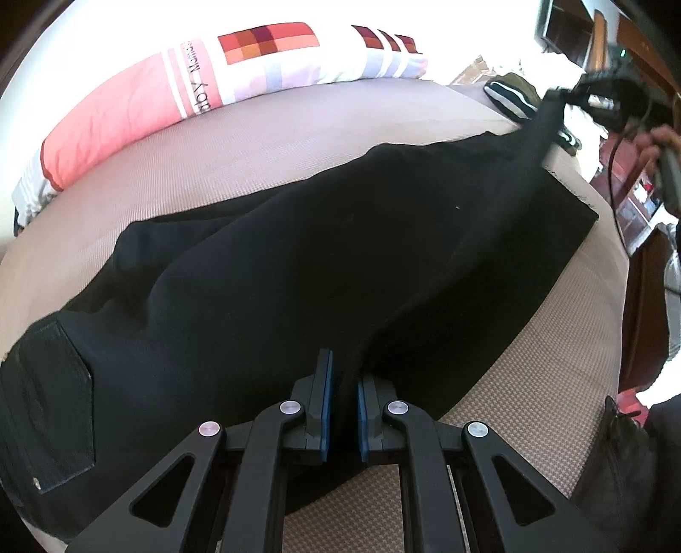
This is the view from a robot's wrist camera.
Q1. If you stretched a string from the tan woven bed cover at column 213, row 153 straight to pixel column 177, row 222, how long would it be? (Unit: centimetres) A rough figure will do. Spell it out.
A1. Fourteen centimetres.

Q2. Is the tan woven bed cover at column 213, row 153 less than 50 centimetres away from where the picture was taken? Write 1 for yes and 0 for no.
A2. 1

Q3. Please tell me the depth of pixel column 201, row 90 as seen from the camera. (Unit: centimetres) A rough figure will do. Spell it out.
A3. Twenty-nine centimetres.

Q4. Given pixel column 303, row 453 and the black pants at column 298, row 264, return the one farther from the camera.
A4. The black pants at column 298, row 264.

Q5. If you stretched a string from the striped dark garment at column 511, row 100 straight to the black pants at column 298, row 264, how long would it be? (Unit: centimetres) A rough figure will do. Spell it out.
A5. Eighty-three centimetres.

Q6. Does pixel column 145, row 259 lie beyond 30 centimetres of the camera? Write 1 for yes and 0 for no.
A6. 0

